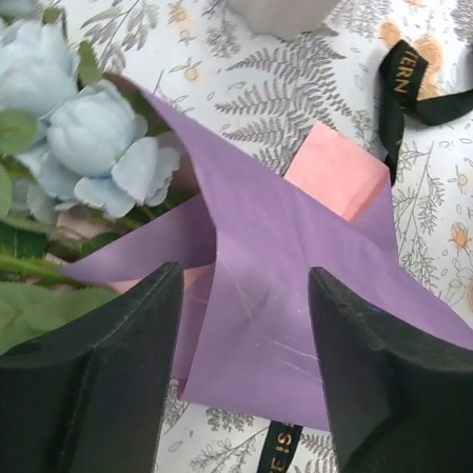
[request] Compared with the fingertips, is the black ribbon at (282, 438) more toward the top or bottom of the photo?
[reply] bottom
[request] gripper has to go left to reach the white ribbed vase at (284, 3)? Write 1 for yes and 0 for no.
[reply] 0
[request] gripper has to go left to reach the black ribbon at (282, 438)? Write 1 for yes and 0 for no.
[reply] 0
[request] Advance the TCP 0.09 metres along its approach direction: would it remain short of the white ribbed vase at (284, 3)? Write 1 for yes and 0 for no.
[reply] 1
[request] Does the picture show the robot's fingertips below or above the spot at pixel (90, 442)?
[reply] above
